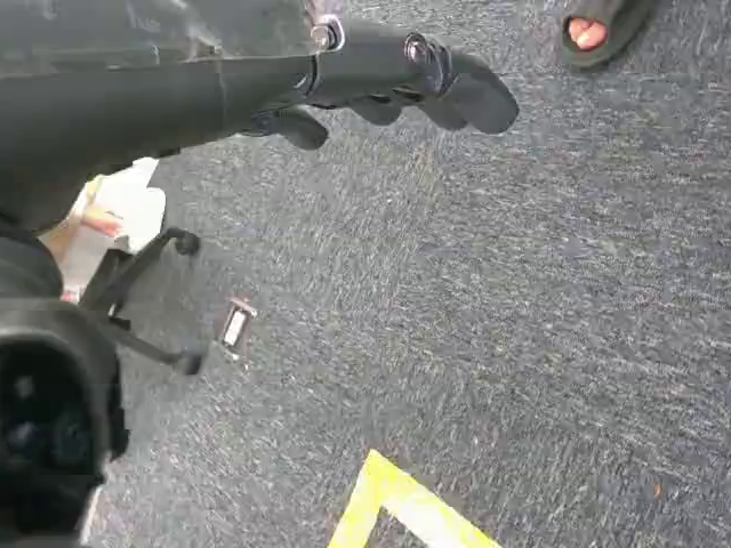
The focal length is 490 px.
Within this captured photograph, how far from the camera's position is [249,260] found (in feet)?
3.904

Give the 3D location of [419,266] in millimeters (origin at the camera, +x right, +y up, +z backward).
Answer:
(92, 12, -817)

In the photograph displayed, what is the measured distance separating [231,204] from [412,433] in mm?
852

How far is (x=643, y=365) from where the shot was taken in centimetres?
53.8

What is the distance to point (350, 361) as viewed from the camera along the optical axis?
867mm

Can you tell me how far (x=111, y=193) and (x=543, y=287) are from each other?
5.213 ft

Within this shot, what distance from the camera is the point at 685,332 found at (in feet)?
1.692

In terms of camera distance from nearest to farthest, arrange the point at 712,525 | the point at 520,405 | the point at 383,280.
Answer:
the point at 712,525 → the point at 520,405 → the point at 383,280

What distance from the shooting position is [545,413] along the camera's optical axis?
601 millimetres

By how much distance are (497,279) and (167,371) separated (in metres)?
0.961

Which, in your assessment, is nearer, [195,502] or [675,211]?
[675,211]

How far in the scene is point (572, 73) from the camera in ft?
2.359

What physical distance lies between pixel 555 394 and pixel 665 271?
0.198 meters

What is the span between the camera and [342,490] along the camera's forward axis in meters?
0.802

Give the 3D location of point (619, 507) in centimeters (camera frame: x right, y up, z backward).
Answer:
(27.9, -25.7, -51.5)

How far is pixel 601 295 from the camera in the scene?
595 mm

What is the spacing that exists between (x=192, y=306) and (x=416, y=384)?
78.2 cm

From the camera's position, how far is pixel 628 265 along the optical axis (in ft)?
1.906

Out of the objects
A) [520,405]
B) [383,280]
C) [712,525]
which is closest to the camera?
[712,525]

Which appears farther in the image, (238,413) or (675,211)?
(238,413)

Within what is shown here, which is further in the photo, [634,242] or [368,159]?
[368,159]

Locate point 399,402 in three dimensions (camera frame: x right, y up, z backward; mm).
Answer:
(54, -203, -768)

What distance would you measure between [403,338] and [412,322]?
3.0 cm
